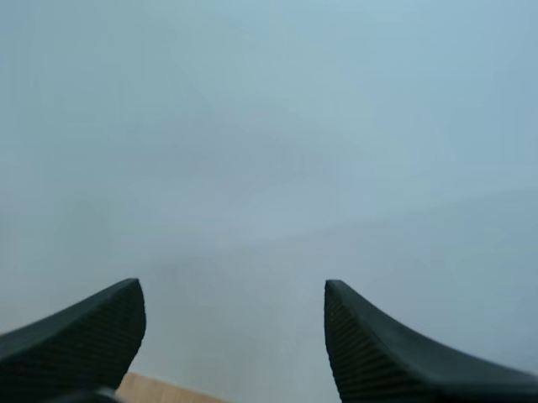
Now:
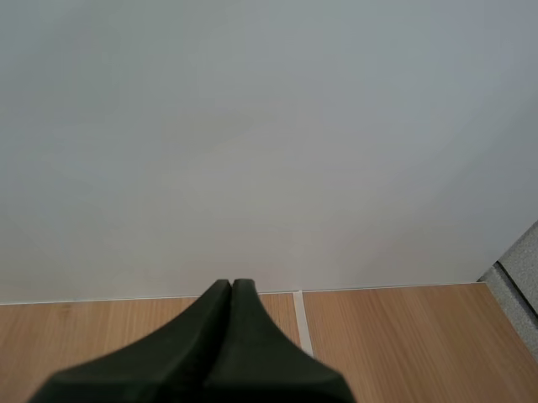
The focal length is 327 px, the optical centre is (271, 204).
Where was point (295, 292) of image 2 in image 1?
out of view
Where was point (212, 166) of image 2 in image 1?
[295, 332]
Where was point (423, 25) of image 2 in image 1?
[467, 307]
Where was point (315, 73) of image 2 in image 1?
[388, 308]
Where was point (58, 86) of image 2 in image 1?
[226, 268]
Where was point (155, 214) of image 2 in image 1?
[239, 343]
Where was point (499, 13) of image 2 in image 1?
[520, 316]
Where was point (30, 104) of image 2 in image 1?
[203, 270]
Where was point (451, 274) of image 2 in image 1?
out of view
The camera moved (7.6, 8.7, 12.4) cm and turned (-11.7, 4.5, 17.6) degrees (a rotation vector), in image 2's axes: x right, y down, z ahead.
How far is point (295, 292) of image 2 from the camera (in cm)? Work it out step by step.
In image 1: out of view, so can't triangulate
Depth ≈ 42.2 cm
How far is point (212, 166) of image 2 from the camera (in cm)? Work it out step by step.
In image 1: (295, 332)
Lens distortion: small
With the camera's turn undone = (295, 332) rotated by (11.7, -4.5, -17.6) degrees = (295, 252)
Shift in y = 252 − 166 = 86 px
Pixels from centre = 252 − 204 = 48 px
Depth = (focal length × move down − pixels from centre × move ahead) ÷ shift = (327 × 8.7 − 48 × 12.4) ÷ 86 = (2844.9 − 595.2) ÷ 86 = 2249.7 ÷ 86 = 26.2 cm
